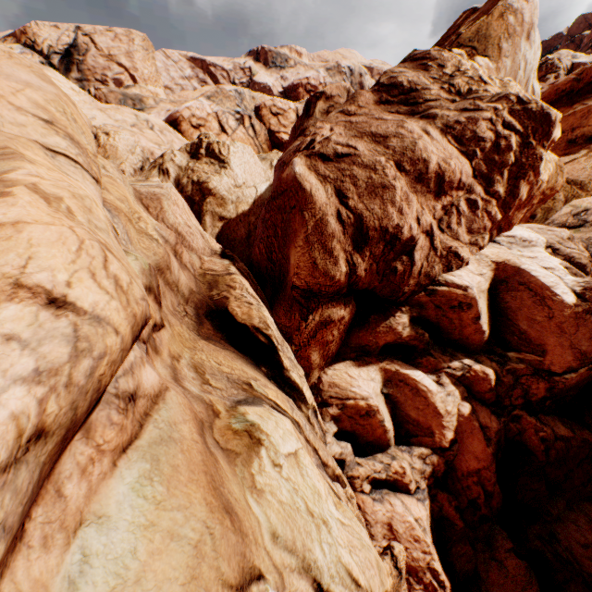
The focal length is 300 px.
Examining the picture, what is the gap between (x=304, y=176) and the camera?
1331cm

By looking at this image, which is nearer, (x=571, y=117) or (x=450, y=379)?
(x=450, y=379)

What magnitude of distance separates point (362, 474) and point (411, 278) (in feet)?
28.0

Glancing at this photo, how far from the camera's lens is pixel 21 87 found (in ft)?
27.1

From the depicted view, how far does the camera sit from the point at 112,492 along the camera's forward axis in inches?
153

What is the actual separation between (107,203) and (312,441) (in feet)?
32.0

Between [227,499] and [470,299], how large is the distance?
1183 cm

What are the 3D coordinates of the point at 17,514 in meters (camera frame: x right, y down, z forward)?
(-2.54, 1.99, 2.69)

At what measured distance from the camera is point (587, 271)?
14742 mm

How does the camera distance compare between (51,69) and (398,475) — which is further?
(51,69)

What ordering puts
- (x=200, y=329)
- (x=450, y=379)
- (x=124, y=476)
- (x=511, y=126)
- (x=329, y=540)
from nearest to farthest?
(x=124, y=476) < (x=329, y=540) < (x=200, y=329) < (x=450, y=379) < (x=511, y=126)

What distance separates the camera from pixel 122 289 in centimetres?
399

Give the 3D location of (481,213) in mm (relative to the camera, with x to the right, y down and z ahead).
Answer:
(9217, -4114, 14711)

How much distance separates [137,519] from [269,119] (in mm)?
54591

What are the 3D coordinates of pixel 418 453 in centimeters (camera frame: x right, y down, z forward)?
(514, 661, 1241)

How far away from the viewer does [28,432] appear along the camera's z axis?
2801 mm

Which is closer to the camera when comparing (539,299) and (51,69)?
(539,299)

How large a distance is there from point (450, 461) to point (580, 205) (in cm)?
1908

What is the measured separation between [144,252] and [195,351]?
13.7ft

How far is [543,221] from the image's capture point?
73.5ft

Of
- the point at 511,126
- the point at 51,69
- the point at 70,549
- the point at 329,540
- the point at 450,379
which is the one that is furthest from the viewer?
the point at 51,69

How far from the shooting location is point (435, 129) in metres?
14.6

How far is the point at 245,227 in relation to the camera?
946 inches
